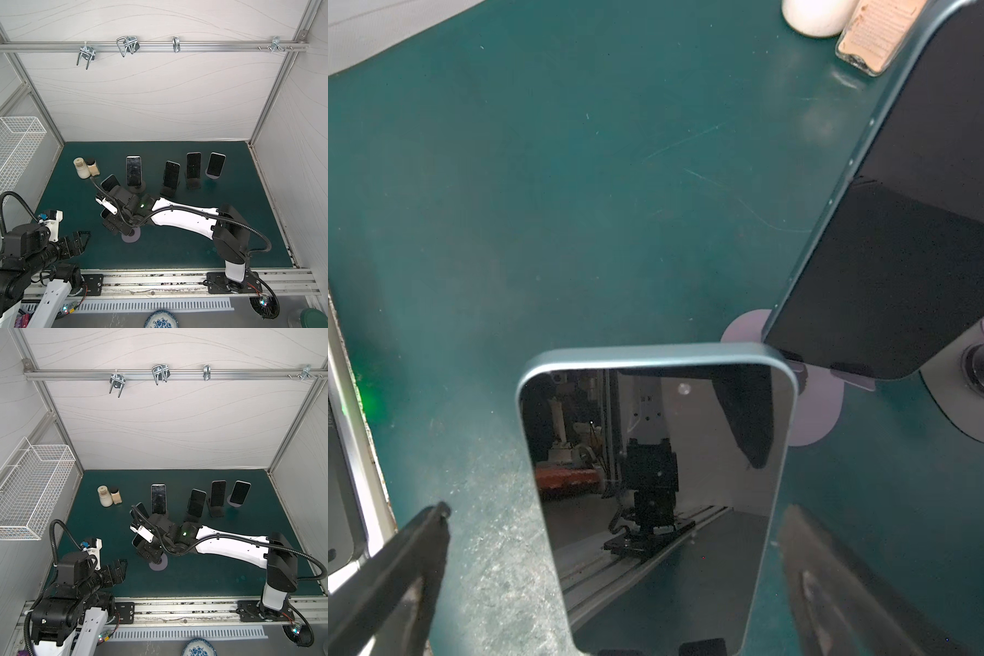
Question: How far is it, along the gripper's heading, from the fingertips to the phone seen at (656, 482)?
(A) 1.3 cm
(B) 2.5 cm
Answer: (A)

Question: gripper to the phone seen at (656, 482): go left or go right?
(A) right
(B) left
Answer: (A)

